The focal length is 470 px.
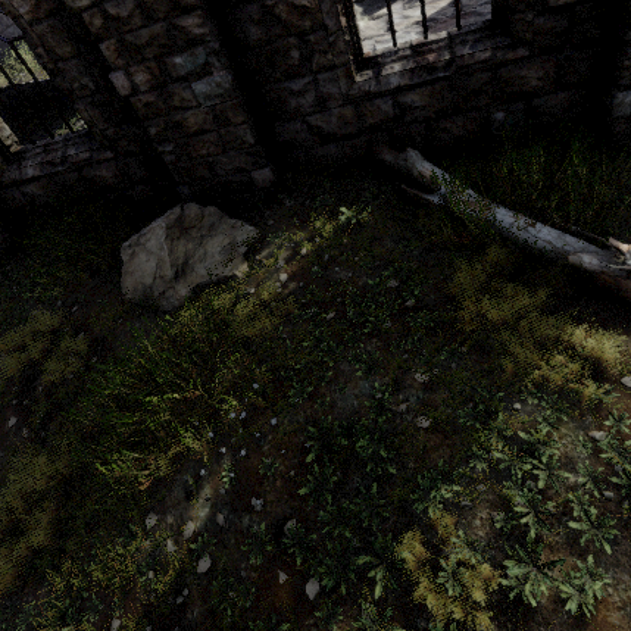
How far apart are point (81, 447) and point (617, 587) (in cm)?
421

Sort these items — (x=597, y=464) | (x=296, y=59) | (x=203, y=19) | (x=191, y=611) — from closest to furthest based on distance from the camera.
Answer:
1. (x=597, y=464)
2. (x=191, y=611)
3. (x=203, y=19)
4. (x=296, y=59)

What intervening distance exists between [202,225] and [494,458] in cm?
405

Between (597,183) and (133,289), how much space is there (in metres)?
5.13

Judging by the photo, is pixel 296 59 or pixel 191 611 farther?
pixel 296 59

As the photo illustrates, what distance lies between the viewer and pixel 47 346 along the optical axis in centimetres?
571

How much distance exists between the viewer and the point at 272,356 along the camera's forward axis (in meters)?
4.71

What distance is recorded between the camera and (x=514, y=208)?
477 cm

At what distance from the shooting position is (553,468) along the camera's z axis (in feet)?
11.3

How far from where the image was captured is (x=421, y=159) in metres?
5.51

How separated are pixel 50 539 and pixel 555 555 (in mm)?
3998

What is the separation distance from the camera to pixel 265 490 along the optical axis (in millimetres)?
3989

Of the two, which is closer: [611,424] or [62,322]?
[611,424]

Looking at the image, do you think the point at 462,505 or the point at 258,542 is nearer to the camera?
the point at 462,505

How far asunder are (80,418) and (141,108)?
3564mm

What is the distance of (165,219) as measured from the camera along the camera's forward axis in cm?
549

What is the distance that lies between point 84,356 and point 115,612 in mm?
2601

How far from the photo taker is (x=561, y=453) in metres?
3.53

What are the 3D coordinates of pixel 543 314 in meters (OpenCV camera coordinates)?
(1.97, -0.05, 4.25)

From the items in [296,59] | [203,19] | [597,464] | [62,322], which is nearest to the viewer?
[597,464]

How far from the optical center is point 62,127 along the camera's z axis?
9829 mm

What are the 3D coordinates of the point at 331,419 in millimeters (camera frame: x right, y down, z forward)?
(123, 853, 4150)

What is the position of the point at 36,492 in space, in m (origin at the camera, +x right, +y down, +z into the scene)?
(-2.71, 1.67, 4.62)
